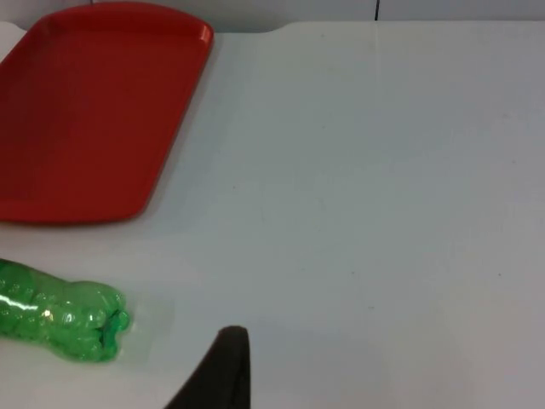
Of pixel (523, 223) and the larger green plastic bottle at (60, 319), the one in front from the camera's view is the larger green plastic bottle at (60, 319).
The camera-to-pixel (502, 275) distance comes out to 0.451 m.
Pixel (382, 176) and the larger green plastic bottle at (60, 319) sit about 0.328 m from each other.
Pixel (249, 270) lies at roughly 0.464 m from the camera.
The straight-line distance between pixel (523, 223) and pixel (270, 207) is 0.236 m.
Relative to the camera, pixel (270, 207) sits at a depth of 0.511 m.
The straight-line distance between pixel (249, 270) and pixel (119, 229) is 0.137 m.
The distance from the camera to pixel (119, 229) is 0.501 m.
